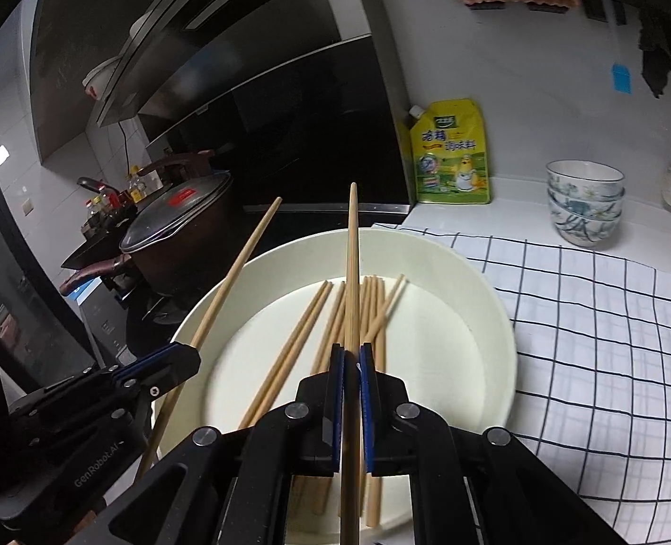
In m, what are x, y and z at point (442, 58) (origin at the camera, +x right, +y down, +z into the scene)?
(0.163, -0.342, 0.344)

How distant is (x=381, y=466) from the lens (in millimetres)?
64

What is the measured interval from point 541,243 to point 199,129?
2.480 feet

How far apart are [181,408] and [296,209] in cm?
47.9

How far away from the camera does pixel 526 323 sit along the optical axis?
0.24 m

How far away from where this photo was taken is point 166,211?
308mm

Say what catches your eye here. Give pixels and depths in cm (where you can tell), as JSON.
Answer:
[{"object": "yellow seasoning pouch", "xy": [452, 154], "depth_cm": 42.2}, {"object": "lidded pot", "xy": [178, 230], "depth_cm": 29.8}, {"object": "large cream bowl", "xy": [490, 296], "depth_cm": 18.5}, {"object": "checked cloth", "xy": [609, 343]}]

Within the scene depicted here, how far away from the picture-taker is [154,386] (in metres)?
0.12

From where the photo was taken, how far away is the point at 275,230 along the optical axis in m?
0.57

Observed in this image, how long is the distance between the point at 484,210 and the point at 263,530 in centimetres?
48.1

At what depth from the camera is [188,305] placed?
36.6 cm

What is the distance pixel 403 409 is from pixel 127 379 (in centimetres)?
12.9

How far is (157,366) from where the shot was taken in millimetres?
128

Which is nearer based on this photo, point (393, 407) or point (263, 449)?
point (263, 449)

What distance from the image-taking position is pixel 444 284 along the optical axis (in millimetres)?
255

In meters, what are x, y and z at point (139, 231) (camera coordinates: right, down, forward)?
(-0.248, -0.055, 0.307)

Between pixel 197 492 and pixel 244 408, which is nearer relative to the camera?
pixel 197 492

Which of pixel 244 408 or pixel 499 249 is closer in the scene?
pixel 244 408
